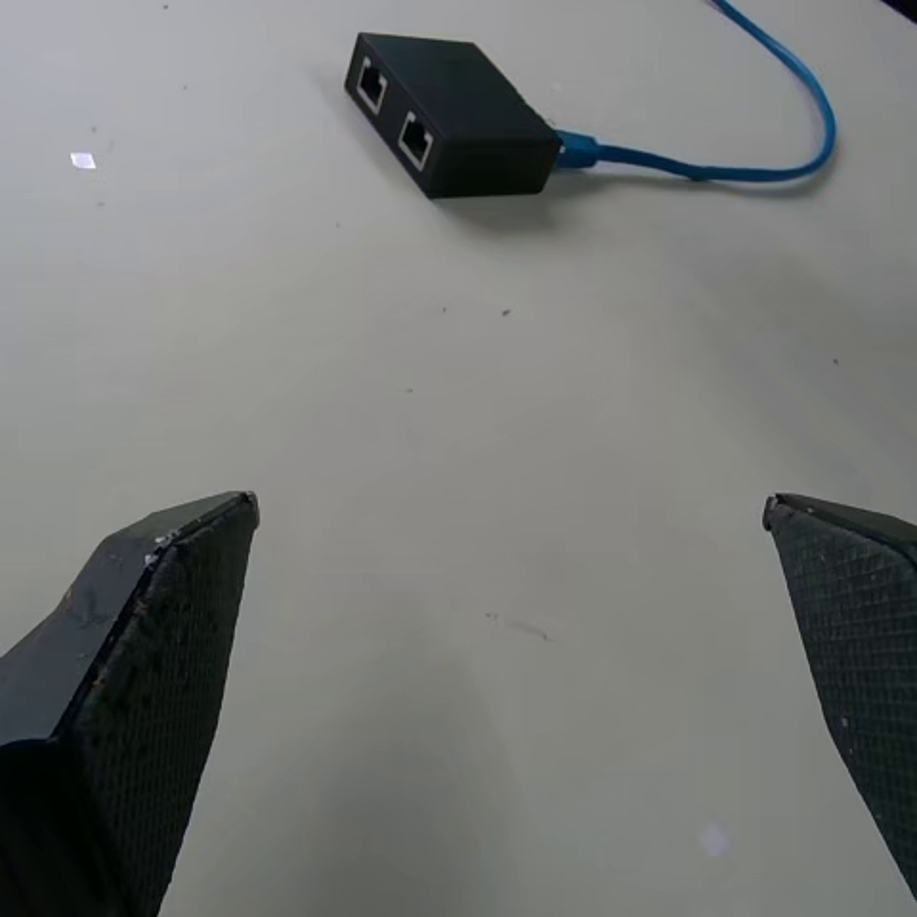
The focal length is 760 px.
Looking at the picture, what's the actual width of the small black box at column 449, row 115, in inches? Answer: Approximately 2.5 inches.
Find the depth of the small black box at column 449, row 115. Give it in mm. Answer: The camera is 217 millimeters from the small black box at column 449, row 115.
